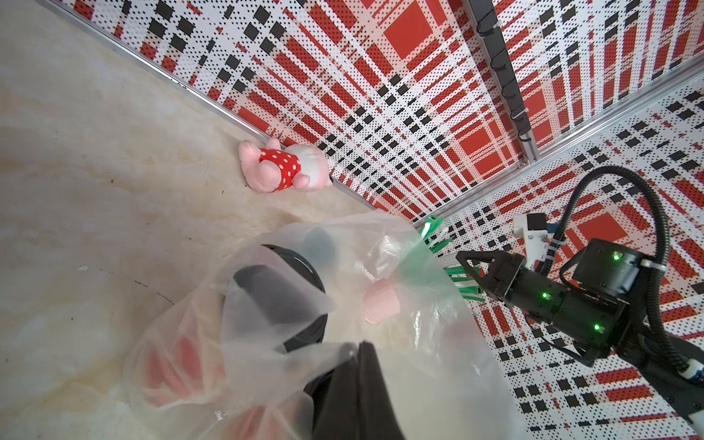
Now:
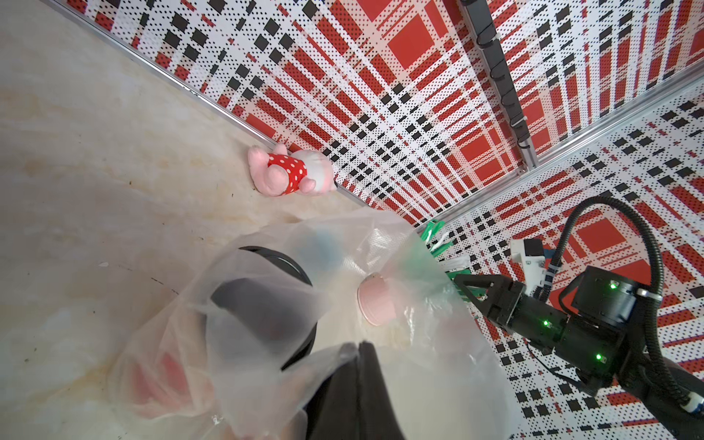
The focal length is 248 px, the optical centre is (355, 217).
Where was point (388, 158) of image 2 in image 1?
[385, 152]
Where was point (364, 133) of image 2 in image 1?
[361, 126]
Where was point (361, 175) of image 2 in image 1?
[358, 169]
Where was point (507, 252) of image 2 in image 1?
[507, 247]
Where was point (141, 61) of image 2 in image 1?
[124, 51]
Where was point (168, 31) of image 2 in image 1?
[153, 19]
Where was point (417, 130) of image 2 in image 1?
[415, 123]
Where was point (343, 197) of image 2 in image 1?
[339, 192]
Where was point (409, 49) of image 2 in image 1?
[406, 38]
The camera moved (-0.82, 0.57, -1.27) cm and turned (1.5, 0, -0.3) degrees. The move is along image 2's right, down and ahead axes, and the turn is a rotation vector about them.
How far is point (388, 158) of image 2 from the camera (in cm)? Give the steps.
Same point in image 1: (385, 152)
Lens distortion: small
Corrected for the turn = (385, 152) rotated by (-1.5, 0, 0.3) degrees = (385, 159)
Parallax in x = 385 − 388 = -3 px, too small to triangulate
Depth ≈ 71.7 cm
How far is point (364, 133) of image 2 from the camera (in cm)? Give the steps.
Same point in image 1: (361, 126)
Lens distortion: small
Corrected for the turn = (361, 126) rotated by (-1.5, 0, 0.3) degrees = (361, 133)
Parallax in x = 361 − 364 = -3 px, too small to triangulate
Depth ≈ 64.2 cm
